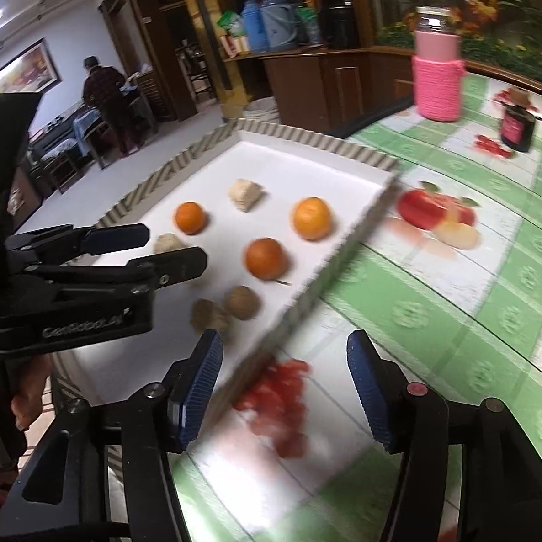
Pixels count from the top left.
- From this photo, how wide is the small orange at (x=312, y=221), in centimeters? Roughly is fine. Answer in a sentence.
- The width across the small orange at (x=312, y=221) works out to 3 centimeters.
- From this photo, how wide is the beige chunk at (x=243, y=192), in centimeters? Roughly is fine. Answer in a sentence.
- The width across the beige chunk at (x=243, y=192) works out to 3 centimeters.
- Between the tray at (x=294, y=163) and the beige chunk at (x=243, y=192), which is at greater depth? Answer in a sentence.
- Between the beige chunk at (x=243, y=192) and the tray at (x=294, y=163), the one that lies farther from the camera is the tray.
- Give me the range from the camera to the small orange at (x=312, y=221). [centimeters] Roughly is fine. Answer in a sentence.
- The small orange at (x=312, y=221) lies at roughly 21 centimeters from the camera.
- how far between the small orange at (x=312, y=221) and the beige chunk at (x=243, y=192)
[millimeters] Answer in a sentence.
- The small orange at (x=312, y=221) and the beige chunk at (x=243, y=192) are 74 millimeters apart.
